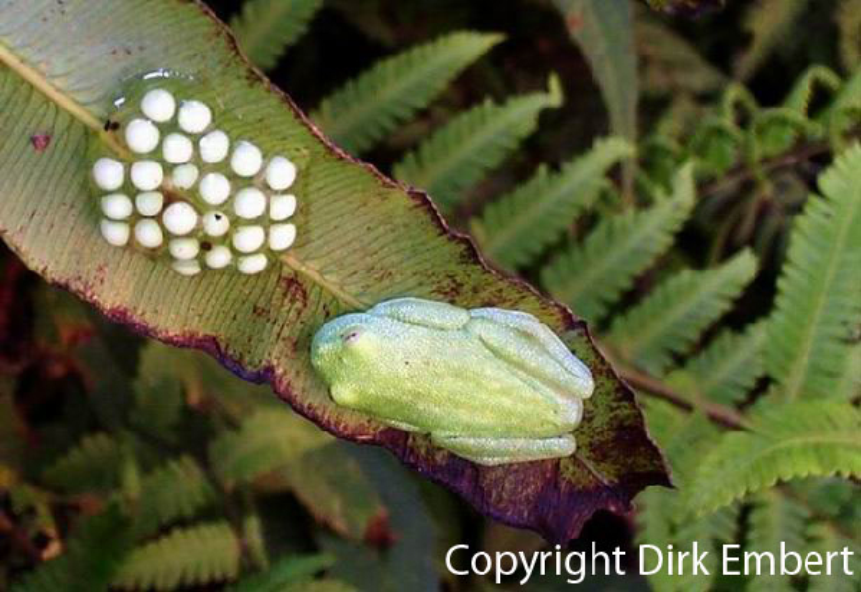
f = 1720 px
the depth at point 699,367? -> 19.9cm
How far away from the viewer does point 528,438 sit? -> 14.8cm
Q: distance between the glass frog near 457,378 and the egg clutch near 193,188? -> 2.8cm
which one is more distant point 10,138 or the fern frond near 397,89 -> The fern frond near 397,89
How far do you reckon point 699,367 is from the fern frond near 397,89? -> 4.8cm
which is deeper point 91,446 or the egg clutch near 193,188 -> Point 91,446
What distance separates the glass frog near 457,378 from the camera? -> 14.8cm
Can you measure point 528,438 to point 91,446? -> 7.3cm
